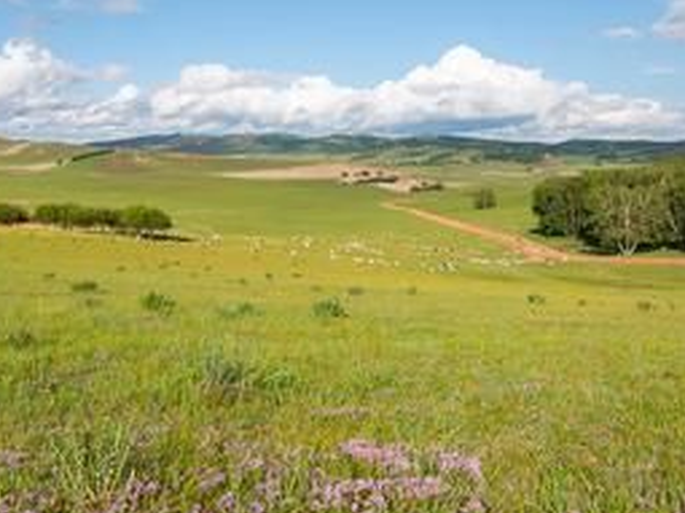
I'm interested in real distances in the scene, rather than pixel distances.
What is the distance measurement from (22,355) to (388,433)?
5.72 m

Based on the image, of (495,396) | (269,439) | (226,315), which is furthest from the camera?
(226,315)

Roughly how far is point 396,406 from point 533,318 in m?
16.3

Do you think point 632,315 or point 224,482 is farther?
point 632,315

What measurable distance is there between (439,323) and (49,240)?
54.8 meters

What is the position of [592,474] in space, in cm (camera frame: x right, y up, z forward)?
(179, -159, 580)

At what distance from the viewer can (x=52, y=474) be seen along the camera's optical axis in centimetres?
504

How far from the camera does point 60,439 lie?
5.96 metres

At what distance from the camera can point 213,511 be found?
451 centimetres

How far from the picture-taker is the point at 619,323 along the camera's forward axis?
22.8m

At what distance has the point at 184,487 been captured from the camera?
492 cm

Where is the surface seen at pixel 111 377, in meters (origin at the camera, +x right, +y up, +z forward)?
(-2.75, -1.43, 8.68)

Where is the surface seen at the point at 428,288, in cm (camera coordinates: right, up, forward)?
(436, -172, 4109)

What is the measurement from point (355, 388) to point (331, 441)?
2.56 m

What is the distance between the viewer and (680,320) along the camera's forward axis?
25181mm

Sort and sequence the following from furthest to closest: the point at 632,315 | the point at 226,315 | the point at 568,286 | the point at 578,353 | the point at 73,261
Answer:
1. the point at 568,286
2. the point at 73,261
3. the point at 632,315
4. the point at 226,315
5. the point at 578,353

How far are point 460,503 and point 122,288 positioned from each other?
26219mm

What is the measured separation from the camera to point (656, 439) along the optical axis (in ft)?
23.1

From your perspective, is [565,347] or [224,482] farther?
[565,347]

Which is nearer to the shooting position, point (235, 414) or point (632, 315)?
point (235, 414)

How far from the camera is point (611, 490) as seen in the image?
5323 millimetres

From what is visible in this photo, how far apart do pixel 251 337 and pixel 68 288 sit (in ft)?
54.8

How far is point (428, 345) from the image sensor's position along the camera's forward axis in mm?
13365
